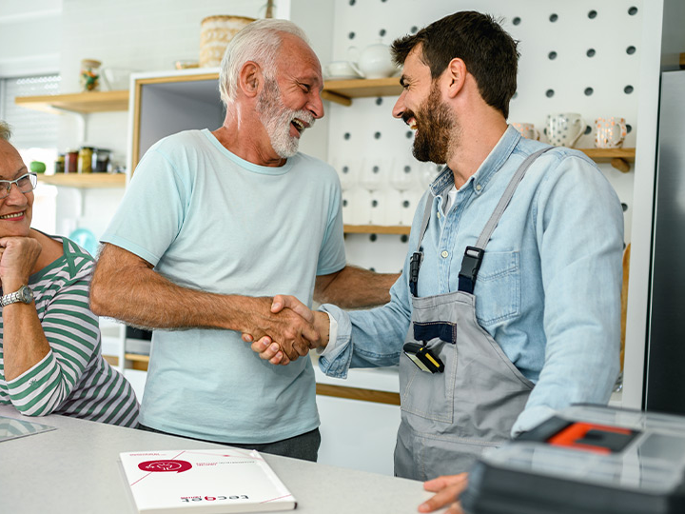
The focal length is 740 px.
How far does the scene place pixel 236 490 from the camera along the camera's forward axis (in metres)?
1.02

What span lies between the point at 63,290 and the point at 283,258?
0.52 m

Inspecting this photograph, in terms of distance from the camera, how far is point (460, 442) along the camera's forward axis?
4.52ft

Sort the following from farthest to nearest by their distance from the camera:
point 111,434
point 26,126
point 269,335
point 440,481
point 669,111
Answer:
point 26,126 > point 669,111 > point 269,335 > point 111,434 > point 440,481

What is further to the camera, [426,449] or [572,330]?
[426,449]

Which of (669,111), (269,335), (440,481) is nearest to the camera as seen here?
(440,481)

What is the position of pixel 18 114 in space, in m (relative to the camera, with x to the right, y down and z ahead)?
(-2.51, -1.10, 5.63)

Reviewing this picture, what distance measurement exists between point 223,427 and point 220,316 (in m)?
0.26

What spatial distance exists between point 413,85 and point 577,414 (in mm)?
977

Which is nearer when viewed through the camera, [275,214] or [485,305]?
[485,305]

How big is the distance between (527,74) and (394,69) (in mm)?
538

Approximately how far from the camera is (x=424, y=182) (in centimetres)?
302

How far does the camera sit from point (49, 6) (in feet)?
17.1

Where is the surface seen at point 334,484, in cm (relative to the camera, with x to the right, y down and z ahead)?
(-1, 34, 109)

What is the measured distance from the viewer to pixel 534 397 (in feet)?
3.68

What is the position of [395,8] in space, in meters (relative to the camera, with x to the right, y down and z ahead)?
(0.23, -1.09, 3.26)

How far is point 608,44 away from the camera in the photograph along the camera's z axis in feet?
9.47

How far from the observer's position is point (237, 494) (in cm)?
101

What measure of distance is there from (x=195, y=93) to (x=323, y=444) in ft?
5.91

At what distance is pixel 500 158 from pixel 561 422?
80 centimetres

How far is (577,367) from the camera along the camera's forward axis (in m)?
1.10

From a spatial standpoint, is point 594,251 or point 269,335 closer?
point 594,251

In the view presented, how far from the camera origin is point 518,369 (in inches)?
54.2
